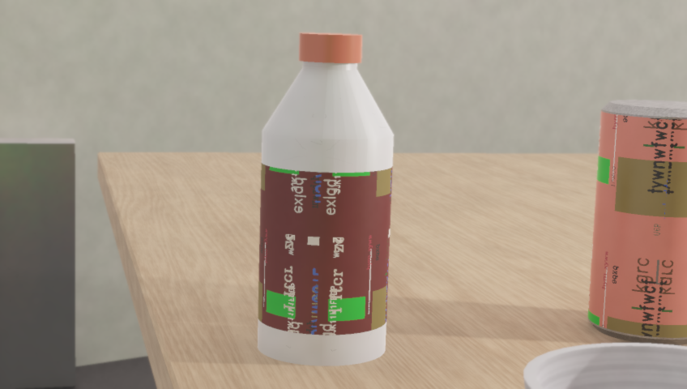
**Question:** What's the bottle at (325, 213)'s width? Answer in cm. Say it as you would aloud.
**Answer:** six centimetres

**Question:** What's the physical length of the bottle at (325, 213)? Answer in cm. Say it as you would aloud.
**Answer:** sixteen centimetres

